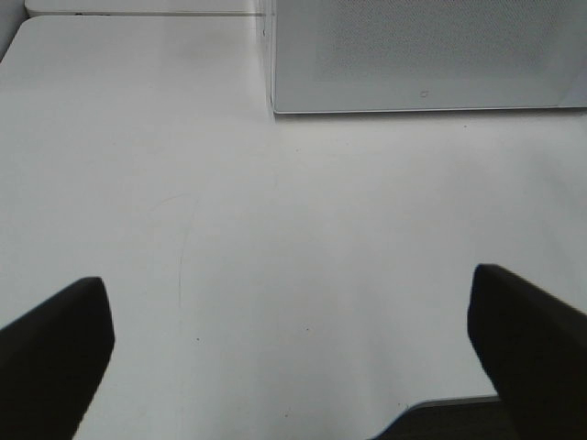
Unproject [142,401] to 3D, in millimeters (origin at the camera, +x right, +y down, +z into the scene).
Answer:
(-110, 149, 338)

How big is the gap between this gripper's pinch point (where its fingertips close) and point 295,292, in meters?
0.284

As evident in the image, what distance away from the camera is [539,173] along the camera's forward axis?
0.507 meters

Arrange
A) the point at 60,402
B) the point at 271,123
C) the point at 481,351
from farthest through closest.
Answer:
the point at 271,123
the point at 481,351
the point at 60,402

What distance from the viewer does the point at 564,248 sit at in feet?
1.454

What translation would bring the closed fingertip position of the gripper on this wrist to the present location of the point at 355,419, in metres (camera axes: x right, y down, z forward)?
(0.047, 0.130, 0.216)

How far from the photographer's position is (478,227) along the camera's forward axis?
17.90 inches

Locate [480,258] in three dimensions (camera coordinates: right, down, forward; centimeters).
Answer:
(17.8, 5.6, 43.1)

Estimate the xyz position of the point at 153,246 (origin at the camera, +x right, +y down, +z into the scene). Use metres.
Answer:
(-0.129, 0.043, 0.424)

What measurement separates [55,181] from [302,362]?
31.2cm

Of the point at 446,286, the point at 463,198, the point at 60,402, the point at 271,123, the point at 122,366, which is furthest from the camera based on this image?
the point at 271,123

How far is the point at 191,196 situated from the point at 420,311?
24.7cm

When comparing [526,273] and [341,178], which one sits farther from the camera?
[341,178]

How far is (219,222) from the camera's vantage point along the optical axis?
44.5 centimetres

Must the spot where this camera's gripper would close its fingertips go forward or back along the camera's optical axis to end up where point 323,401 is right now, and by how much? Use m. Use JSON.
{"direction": "forward", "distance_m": 0.223}

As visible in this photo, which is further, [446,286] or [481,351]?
[446,286]

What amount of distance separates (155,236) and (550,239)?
1.262 feet

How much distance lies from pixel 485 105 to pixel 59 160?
1.626ft

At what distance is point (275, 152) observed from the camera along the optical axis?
0.511 metres

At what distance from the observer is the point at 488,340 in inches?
4.45

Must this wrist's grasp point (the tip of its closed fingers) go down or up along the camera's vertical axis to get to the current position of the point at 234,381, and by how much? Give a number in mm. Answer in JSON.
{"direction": "down", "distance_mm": 108}

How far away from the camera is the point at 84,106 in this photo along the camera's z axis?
54.6 cm

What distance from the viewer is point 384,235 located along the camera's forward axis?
0.444 meters

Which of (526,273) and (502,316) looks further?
(526,273)

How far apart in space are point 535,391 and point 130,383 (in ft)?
1.050

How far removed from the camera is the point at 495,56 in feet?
1.654

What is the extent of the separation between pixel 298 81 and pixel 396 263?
22.5 centimetres
